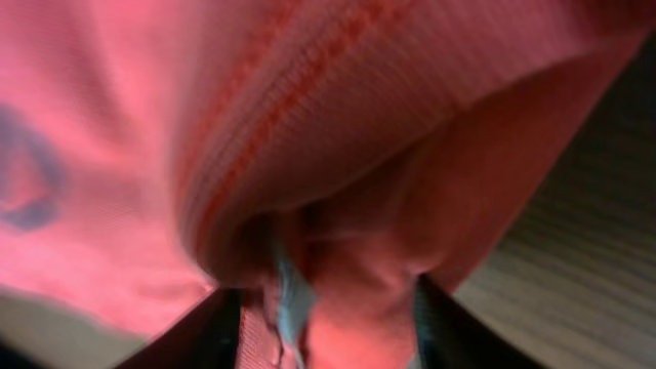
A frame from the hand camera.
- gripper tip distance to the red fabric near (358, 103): 5.7 cm.
